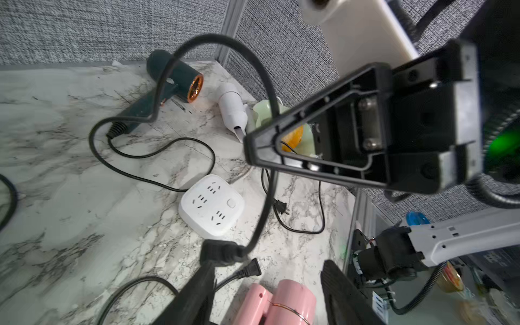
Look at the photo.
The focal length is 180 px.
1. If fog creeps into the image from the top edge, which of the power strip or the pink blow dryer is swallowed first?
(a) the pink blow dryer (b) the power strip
b
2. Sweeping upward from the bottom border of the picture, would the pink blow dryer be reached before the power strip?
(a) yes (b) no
a
